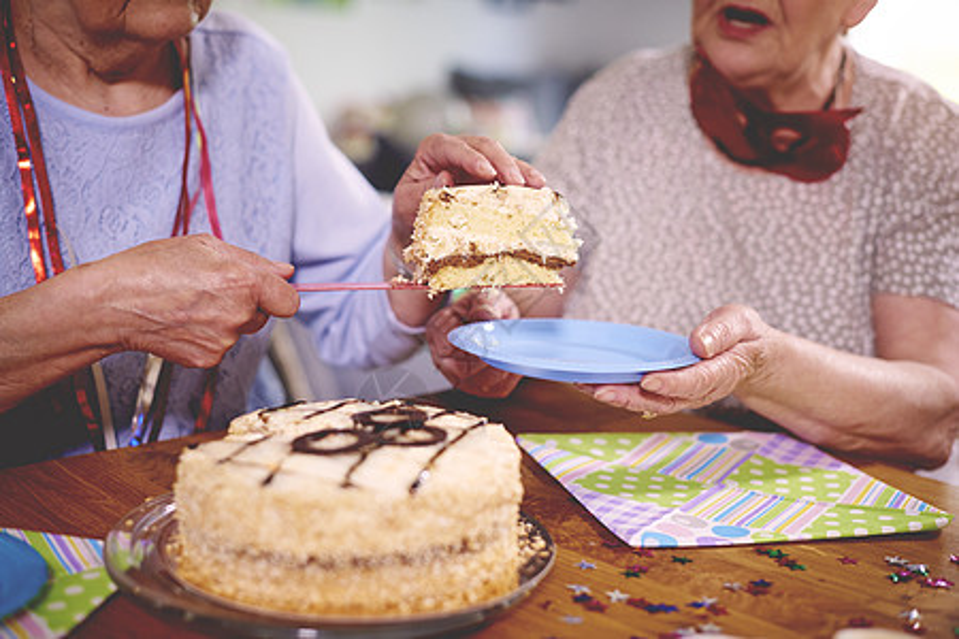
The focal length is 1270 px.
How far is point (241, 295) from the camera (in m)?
0.768
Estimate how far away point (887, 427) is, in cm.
95.4
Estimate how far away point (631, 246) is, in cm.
118.0
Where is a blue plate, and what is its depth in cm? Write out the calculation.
Position in the image: (574, 348)
Endpoints: (450, 341), (697, 358)
Size in the image = √((697 − 450)² + (358 − 341)²) = 248 px
True size ≈ 17.5 cm
Depth = focal length × true size ÷ size in the image = 1270 × 17.5 ÷ 248 = 89.6 cm
